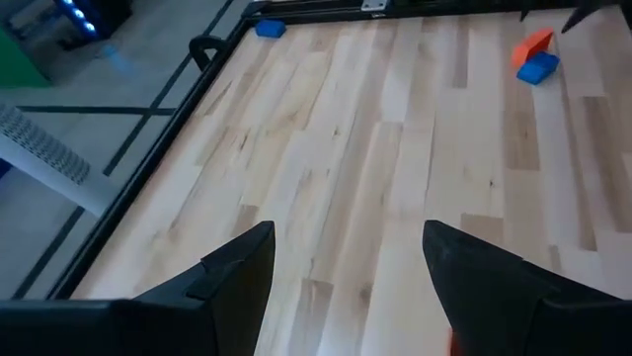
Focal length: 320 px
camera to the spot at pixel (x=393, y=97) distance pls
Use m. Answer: Roughly 0.53 metres from the viewpoint.
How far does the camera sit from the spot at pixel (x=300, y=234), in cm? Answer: It's 42 centimetres away.
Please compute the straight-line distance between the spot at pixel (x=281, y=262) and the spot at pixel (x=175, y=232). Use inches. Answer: Roughly 7 inches in a straight line.
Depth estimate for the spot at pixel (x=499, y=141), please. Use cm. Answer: Close to 43 centimetres.
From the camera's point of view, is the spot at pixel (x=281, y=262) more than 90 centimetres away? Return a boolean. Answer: False
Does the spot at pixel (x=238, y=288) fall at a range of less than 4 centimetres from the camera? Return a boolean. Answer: False
